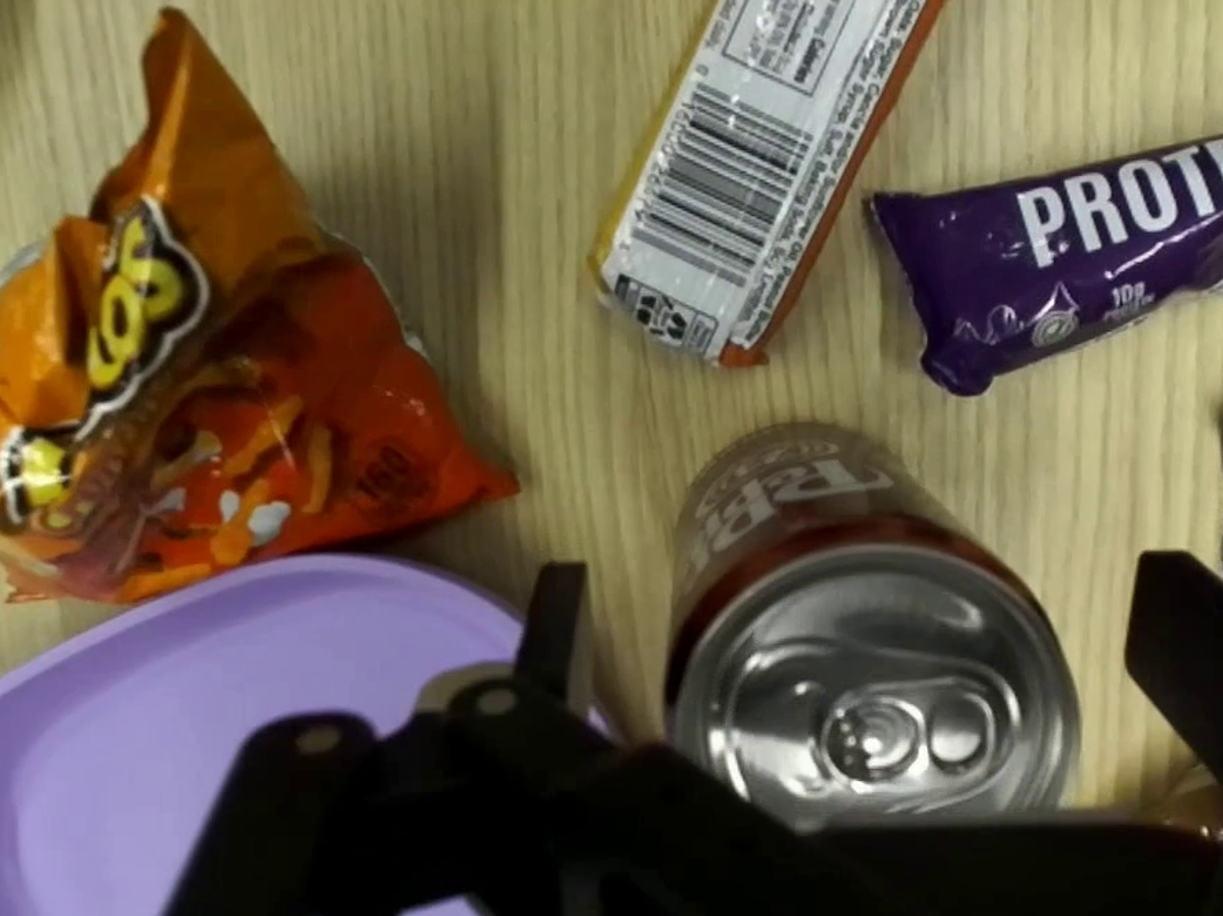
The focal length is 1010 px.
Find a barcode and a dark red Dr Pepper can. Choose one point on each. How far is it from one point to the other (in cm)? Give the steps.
Barcode: pixel (732, 180), depth ~ 19.4 cm
Dark red Dr Pepper can: pixel (802, 510), depth ~ 16.0 cm
Gap in the image plane ~ 6.4 cm
Depth gap = 19.4 - 16.0 = 3.4 cm
Total distance = sqrt(gap in the image plane**2 + depth gap**2) = sqrt(6.4**2 + 3.4**2) = 7.2 cm
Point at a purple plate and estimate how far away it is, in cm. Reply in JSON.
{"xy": [59, 770], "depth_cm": 25.0}
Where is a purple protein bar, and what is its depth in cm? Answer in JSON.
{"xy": [1160, 219], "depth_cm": 19.5}
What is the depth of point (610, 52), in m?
0.214
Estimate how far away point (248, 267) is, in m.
0.170
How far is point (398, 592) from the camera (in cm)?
23.5
